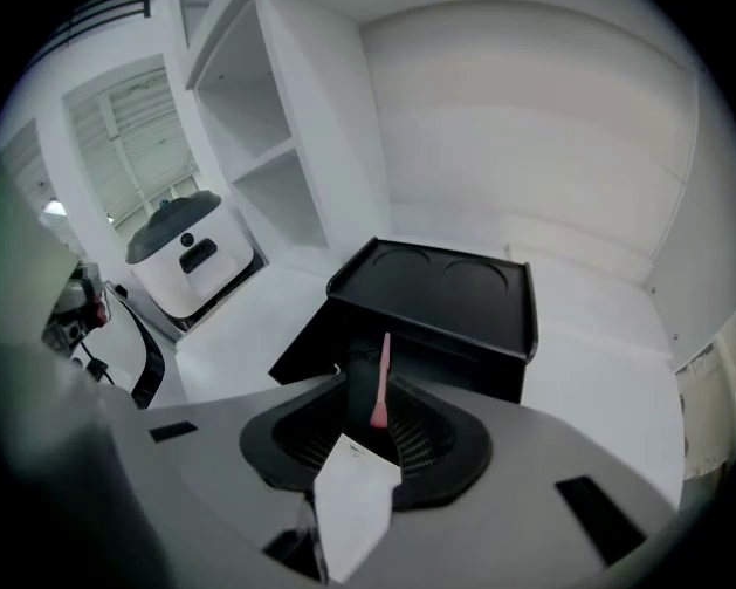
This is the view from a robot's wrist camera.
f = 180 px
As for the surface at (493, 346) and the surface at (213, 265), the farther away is the surface at (213, 265).
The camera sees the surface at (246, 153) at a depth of 30.4 centimeters.
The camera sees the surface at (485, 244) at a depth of 35.3 centimeters.
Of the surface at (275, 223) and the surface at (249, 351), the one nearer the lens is the surface at (249, 351).
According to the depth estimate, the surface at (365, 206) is 32.6 centimeters from the camera.
